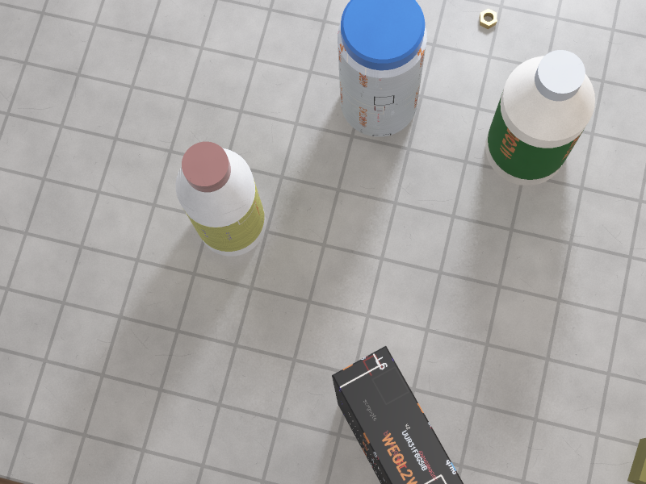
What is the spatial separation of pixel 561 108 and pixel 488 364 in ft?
0.651

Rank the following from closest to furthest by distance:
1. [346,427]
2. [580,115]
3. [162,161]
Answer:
[580,115]
[346,427]
[162,161]

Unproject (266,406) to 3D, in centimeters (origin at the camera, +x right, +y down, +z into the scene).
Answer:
(-4.1, 12.1, 74.5)

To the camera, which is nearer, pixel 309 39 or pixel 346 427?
pixel 346 427

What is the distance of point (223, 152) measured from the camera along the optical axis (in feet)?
2.115

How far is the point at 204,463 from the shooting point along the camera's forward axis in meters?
0.736

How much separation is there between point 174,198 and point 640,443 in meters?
0.390

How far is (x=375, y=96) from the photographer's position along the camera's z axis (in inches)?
27.92

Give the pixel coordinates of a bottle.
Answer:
[539, 118]

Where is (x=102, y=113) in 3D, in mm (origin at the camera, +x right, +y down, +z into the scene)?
(-175, -102, 806)

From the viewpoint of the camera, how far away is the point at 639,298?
75.5 centimetres

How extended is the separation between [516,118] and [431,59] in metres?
0.146

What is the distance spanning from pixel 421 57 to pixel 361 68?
0.043 m

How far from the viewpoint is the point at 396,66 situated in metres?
0.669

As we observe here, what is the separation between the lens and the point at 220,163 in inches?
25.30

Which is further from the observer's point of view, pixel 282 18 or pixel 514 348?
pixel 282 18

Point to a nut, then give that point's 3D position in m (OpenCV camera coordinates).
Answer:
(488,14), at (0.132, -0.183, 0.812)

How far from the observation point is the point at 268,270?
77.0cm

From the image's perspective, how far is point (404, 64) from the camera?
2.218 feet
